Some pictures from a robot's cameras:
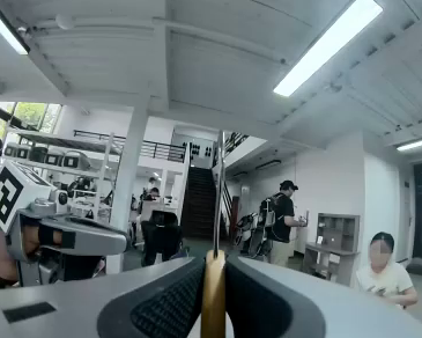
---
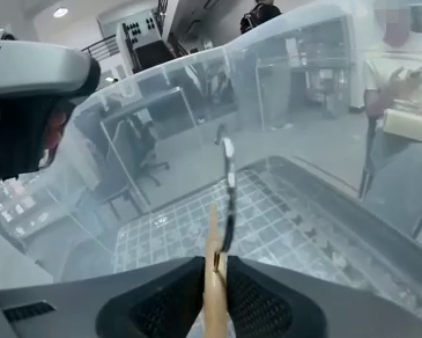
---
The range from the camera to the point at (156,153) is 38 centimeters.
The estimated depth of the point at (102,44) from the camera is 560 centimeters.
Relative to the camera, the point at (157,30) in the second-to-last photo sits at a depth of 133 centimeters.
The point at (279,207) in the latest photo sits 31 centimeters from the camera.
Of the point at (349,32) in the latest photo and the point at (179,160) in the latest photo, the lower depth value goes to the point at (349,32) in the latest photo.
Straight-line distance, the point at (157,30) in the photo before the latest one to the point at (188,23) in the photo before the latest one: 31 centimeters.
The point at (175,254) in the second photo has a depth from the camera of 29 centimeters.
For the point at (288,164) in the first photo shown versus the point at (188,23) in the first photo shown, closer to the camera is the point at (188,23) in the first photo shown.
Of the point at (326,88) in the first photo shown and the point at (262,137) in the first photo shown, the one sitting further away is the point at (262,137) in the first photo shown.
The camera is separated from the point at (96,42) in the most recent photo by 552 centimeters.
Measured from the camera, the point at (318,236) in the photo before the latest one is 300 centimeters away.
